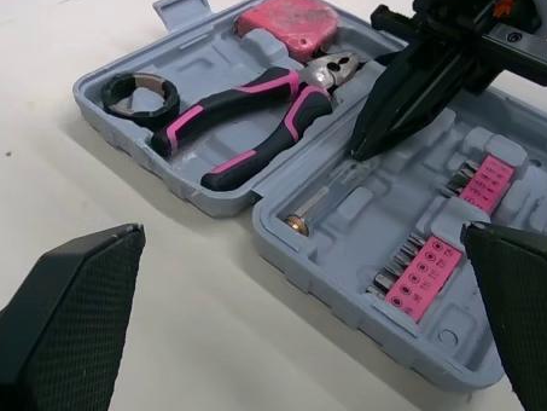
How far would I have to move to get from the spot at pixel [239, 302] to the spot at pixel [344, 334] in a straight line? Give it in cm. 4.4cm
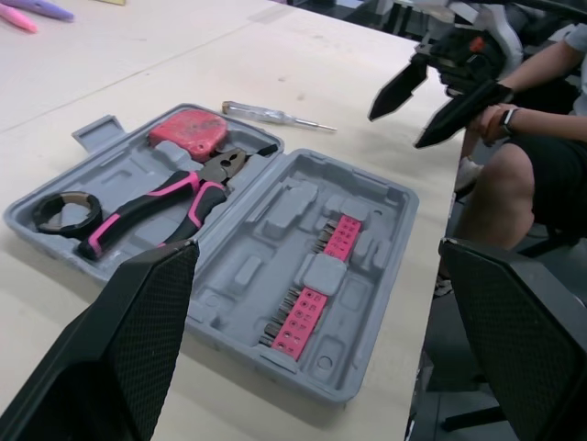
How far would I have to move to get from the spot at pixel [177, 64] to the spot at pixel [237, 188] in a straight line? Give it in cm. 25.7cm
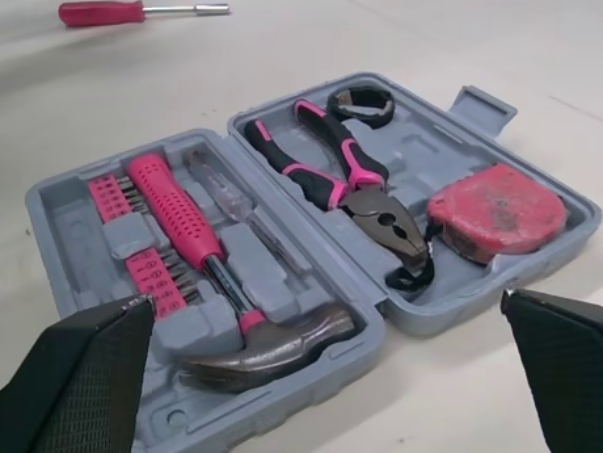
How far would I have to move to get from the spot at pixel [265, 230] to the spot at pixel [57, 51] in a straight line? Give it in cm. 35.6cm
